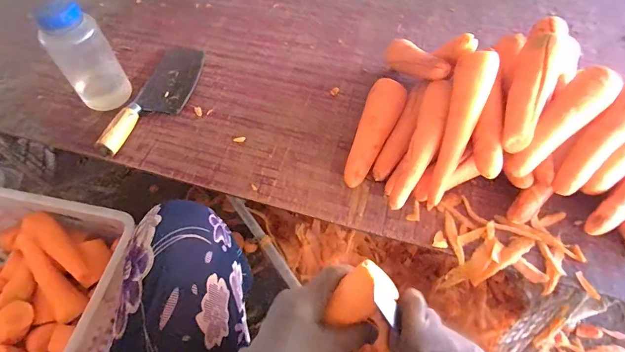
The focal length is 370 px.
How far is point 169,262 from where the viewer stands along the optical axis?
1.299 feet

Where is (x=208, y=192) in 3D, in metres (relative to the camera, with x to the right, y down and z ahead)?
(-0.268, 0.043, 0.950)

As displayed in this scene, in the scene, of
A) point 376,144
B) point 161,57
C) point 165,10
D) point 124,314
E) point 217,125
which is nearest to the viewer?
point 124,314

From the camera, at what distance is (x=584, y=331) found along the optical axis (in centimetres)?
73.3

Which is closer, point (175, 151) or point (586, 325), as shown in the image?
point (175, 151)

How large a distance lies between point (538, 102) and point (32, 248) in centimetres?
82.1

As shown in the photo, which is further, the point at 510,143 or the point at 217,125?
the point at 217,125

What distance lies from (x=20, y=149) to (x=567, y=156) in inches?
43.82

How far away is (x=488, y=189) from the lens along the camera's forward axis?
53.1cm

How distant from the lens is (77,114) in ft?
2.038

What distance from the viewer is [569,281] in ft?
1.498

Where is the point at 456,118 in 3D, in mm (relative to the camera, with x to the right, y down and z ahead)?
(186, -75, 477)

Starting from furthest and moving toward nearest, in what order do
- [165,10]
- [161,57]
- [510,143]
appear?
[165,10] → [161,57] → [510,143]

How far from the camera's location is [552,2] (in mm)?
741

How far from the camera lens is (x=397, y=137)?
0.545m

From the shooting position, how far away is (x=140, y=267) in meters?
0.390

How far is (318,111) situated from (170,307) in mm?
373

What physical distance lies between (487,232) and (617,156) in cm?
19.4

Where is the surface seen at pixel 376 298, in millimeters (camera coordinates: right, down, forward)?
(55, 104, 315)

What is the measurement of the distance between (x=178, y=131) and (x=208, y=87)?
101 millimetres

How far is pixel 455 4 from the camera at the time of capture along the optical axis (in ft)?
2.489

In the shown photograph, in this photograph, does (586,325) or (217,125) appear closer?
(217,125)

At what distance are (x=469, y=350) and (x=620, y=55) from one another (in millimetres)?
658
